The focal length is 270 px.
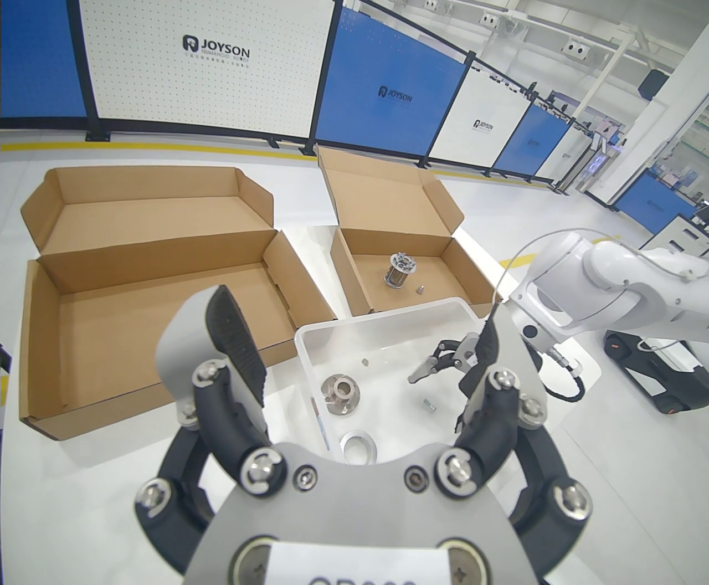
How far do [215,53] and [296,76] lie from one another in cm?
50.4

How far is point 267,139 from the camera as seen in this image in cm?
195.3

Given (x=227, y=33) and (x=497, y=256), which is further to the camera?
(x=497, y=256)

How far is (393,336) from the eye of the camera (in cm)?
45.7

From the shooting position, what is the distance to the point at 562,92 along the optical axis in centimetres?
352.3

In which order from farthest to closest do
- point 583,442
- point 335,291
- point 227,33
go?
point 227,33 → point 583,442 → point 335,291

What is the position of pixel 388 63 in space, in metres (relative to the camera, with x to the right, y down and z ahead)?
(0.264, -1.698, 1.891)

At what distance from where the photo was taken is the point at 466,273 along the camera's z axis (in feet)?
2.041

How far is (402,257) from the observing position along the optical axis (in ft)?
1.798

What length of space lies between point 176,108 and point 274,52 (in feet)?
2.311

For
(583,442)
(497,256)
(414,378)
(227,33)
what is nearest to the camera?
(414,378)

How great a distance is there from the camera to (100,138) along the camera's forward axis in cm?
154.6

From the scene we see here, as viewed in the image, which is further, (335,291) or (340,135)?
(340,135)

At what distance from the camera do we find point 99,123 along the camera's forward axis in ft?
4.941

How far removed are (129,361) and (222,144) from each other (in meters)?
2.036

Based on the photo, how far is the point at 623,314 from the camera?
0.260 metres

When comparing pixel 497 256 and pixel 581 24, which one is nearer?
pixel 497 256

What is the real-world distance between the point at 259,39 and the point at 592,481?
2.800 meters

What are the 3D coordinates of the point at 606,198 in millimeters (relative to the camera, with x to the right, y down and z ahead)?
(3916, -1463, 3822)

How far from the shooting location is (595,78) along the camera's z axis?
319.5cm

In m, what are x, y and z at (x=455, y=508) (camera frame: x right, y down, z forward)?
(0.024, 0.050, 0.059)

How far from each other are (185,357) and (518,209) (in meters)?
3.377
